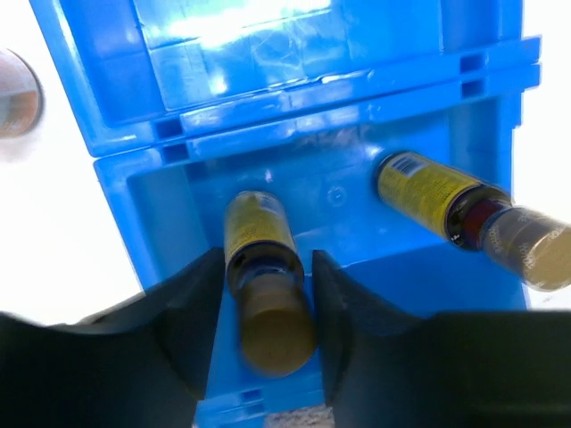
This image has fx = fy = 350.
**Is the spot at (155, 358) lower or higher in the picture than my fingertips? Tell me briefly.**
The spot at (155, 358) is lower in the picture.

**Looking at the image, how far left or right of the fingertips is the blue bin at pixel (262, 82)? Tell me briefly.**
For the blue bin: 0.7 centimeters to the left.

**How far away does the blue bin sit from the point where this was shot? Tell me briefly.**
Roughly 24.9 centimeters from the viewpoint.

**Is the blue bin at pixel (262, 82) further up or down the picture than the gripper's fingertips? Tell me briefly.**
In the picture, the blue bin at pixel (262, 82) appears further up.

